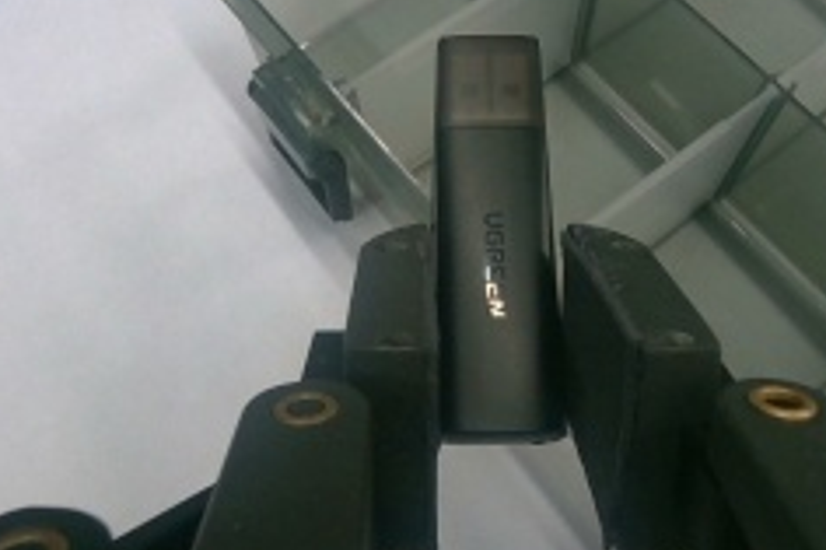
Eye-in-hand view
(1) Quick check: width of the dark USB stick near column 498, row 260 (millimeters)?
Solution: Roughly 15 millimeters.
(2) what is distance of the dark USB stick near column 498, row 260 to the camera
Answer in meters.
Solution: Roughly 0.103 meters.
